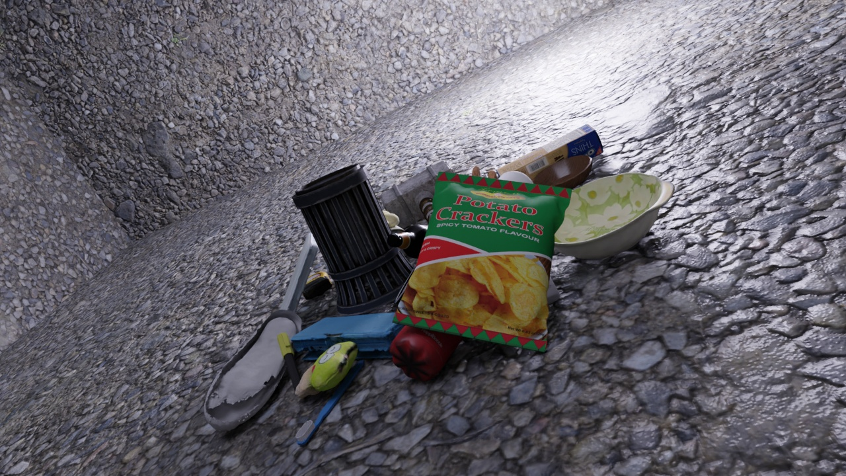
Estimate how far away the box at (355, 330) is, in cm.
98.5
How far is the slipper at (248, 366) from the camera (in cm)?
101.4
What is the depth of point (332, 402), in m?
0.864
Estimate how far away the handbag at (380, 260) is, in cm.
122.0
